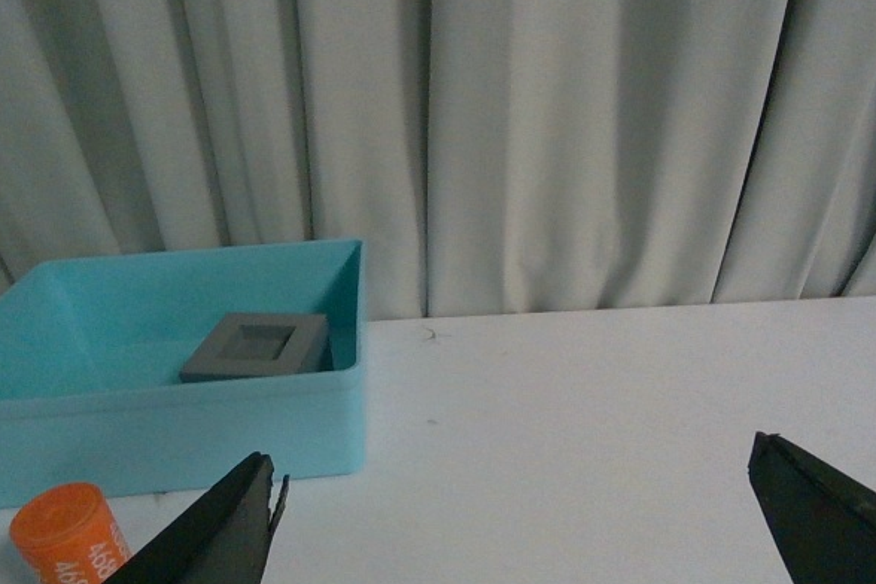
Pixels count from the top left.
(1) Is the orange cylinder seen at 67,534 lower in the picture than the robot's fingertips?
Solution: Yes.
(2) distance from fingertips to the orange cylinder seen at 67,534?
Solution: 308 millimeters.
